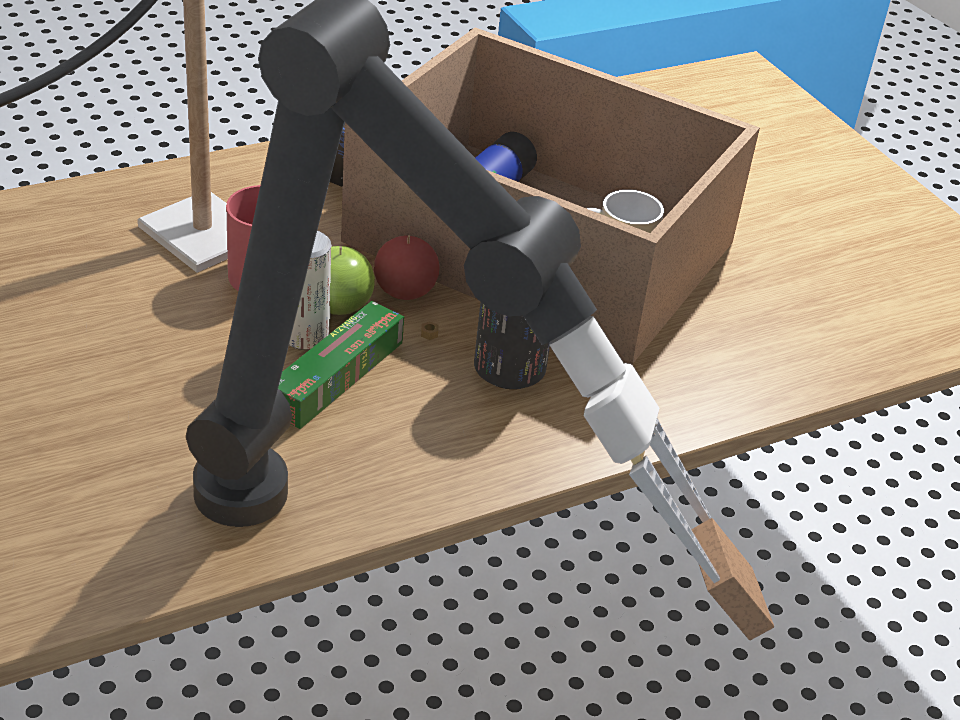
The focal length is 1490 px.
If I drew a straight line from the nut near (429,330) to the box near (733,581), how long would it be? No need to be exact.
Answer: 0.6 m.
Checking: how far is the box near (733,581) from my camera right now? No need to be exact.
Answer: 1.2 m.
What is the distance between the camera and the nut near (429,330)? No need to be exact.
Answer: 1.7 m.
Estimate the distance from the camera to point (255,487). No need to be exact.
Answer: 1.5 m.
Is point (181,21) nearer to the camera than point (216,499), or the other way round?
Answer: Point (216,499).
how far apart point (749,62) and point (551,48)
No need to be exact.
Answer: 0.6 m.
Which is closer: point (749,62), point (551,48)?
Answer: Point (749,62).
What depth would a depth sensor at the camera report for point (297,1)? No need to be exact.
Answer: 3.9 m.
